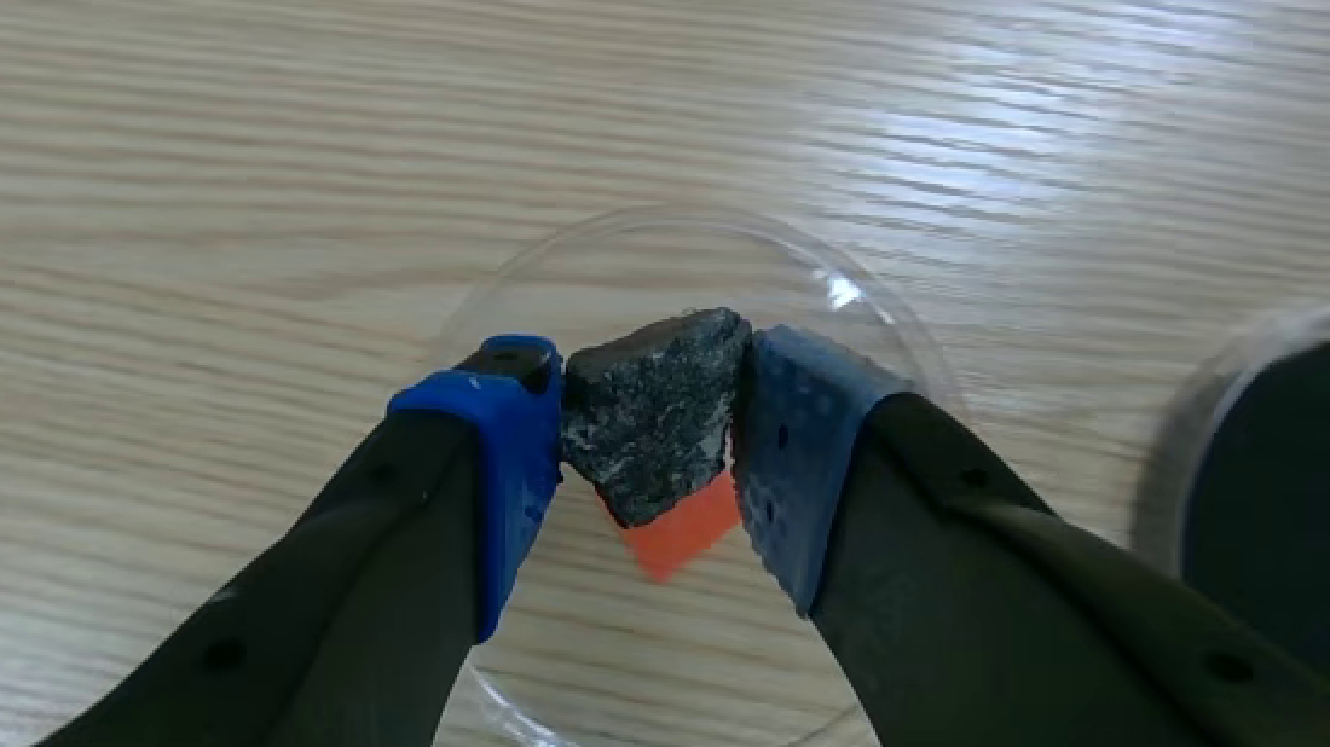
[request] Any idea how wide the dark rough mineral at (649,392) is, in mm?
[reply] around 26 mm
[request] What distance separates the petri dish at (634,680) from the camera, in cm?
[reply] around 15.9 cm
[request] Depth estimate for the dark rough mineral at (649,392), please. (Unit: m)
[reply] around 0.129 m
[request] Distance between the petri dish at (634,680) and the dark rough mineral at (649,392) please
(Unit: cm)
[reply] around 5.7 cm
